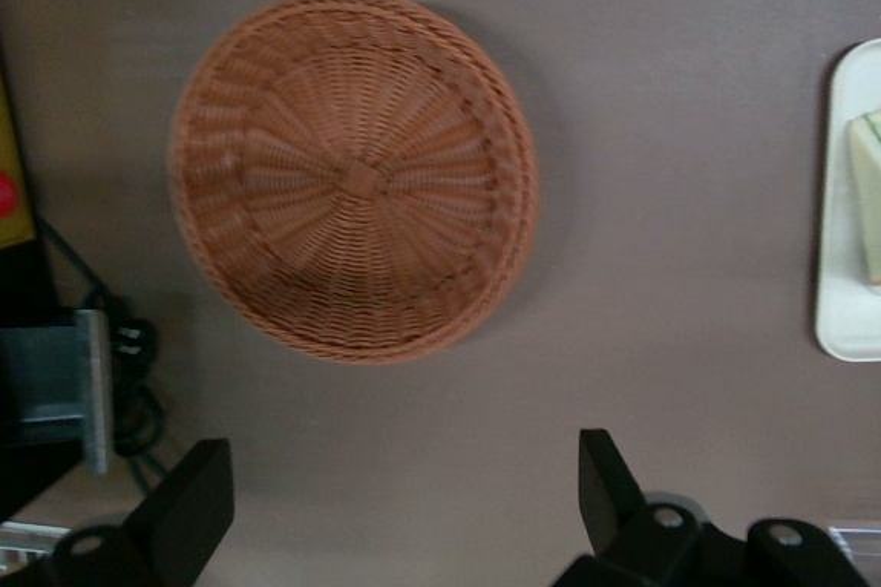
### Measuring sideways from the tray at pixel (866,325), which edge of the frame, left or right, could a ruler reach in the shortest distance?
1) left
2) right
2) right

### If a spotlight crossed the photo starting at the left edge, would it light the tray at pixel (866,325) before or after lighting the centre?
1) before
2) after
2) after

